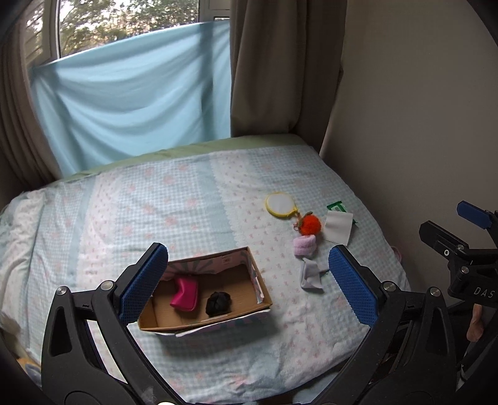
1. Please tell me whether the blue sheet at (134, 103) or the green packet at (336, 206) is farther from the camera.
The blue sheet
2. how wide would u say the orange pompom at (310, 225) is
Approx. 3.1 inches
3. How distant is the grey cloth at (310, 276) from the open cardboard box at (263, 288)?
Approx. 6.7 inches
